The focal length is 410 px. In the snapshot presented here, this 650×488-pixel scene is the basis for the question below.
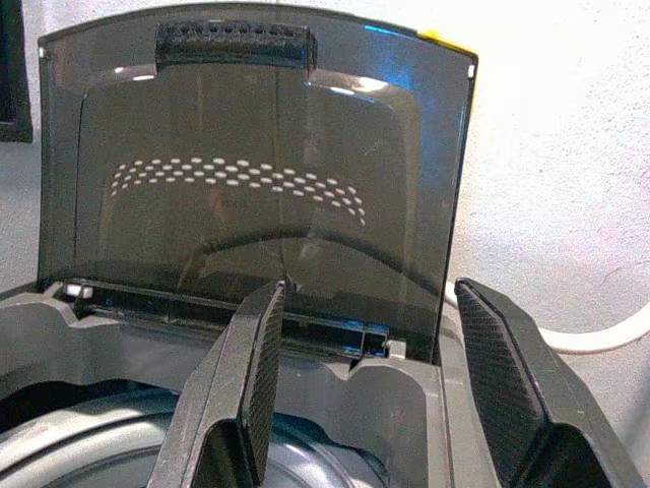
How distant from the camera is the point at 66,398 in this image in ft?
1.481

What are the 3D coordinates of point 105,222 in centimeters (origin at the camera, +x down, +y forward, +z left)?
(-1.6, 43.8, 23.8)

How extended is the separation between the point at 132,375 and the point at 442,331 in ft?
1.063

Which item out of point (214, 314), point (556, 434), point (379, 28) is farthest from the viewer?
point (214, 314)

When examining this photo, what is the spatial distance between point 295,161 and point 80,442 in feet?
1.230

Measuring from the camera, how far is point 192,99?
1.285 ft

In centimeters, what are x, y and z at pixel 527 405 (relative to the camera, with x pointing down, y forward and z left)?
(2.9, 7.1, -3.5)

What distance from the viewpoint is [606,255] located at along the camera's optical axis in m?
0.491

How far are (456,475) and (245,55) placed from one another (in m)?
0.362

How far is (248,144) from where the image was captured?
38.9 centimetres

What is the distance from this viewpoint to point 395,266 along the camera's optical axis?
371 mm

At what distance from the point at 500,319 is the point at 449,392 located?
0.235 metres

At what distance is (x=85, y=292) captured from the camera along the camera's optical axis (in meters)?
0.435

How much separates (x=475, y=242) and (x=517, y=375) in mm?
468

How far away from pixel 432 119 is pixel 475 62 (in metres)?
0.057

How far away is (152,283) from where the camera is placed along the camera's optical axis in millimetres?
444

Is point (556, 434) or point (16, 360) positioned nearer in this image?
point (556, 434)

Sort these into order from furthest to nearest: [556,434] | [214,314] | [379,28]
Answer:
[214,314]
[379,28]
[556,434]

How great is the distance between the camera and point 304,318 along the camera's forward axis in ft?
1.307

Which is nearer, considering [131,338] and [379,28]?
[379,28]

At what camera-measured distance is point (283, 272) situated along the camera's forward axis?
16.00 inches

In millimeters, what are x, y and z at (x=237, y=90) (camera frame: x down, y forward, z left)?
(-136, 380, 83)
